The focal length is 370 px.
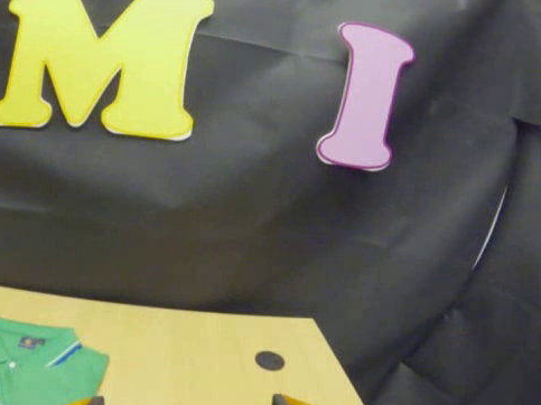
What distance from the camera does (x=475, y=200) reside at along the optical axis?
2.459 ft

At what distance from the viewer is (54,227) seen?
1.789 feet

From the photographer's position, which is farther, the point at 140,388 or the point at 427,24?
the point at 427,24

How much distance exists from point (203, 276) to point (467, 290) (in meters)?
0.654

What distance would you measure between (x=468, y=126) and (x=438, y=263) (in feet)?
1.170

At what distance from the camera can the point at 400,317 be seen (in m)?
0.810

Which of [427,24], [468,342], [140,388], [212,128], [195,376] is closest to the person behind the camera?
[140,388]

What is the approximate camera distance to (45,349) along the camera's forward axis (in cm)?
42.3

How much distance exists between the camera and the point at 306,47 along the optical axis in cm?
58.0

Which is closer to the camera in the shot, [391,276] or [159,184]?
[159,184]

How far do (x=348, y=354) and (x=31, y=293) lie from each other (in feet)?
2.476

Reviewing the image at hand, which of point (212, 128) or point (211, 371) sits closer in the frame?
point (211, 371)

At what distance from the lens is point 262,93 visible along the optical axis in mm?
578

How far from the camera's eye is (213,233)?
2.066 feet

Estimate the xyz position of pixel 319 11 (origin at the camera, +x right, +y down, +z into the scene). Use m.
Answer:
(0.113, -0.398, 0.574)

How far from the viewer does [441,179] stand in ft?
2.346

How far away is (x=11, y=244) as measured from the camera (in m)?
0.529

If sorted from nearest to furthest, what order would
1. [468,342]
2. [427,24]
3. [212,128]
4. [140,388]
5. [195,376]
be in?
[140,388], [195,376], [212,128], [427,24], [468,342]

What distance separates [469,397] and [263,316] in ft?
1.985

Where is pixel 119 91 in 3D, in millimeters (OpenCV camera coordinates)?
(-229, -211, 517)

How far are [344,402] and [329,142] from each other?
0.493m

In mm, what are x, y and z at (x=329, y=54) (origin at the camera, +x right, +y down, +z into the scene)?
(119, -300, 591)

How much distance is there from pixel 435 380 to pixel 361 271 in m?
0.444
